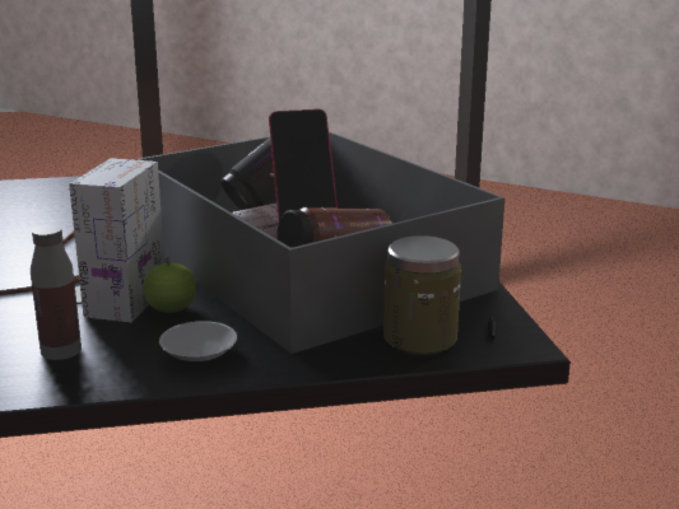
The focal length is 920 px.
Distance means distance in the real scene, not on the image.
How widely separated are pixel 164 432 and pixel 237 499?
0.332 metres

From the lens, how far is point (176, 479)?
81.93 inches

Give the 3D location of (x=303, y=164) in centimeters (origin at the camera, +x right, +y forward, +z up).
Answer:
(-4.5, 115.8, 11.3)

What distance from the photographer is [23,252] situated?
4.113ft

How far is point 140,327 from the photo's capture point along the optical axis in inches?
41.18

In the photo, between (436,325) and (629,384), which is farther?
(629,384)

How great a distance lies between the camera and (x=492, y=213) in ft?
3.606

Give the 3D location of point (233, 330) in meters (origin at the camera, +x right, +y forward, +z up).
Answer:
(-0.115, 1.005, -0.082)

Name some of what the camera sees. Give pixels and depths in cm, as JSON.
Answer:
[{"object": "bottle", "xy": [54, 294], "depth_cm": 94.7}, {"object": "box", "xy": [116, 236], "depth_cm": 101.8}, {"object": "jar", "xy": [422, 294], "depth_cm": 95.7}, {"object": "bowl", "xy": [198, 340], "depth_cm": 101.0}]

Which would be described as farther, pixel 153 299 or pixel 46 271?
pixel 153 299

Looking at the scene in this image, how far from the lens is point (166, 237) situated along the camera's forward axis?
1219 millimetres

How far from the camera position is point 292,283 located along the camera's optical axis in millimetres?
961

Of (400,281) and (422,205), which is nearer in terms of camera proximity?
(400,281)

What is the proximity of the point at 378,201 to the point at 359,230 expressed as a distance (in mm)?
283

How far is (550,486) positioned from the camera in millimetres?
2070

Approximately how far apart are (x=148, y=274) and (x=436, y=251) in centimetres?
33.9

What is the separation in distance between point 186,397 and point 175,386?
2.2 cm

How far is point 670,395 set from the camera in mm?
2439
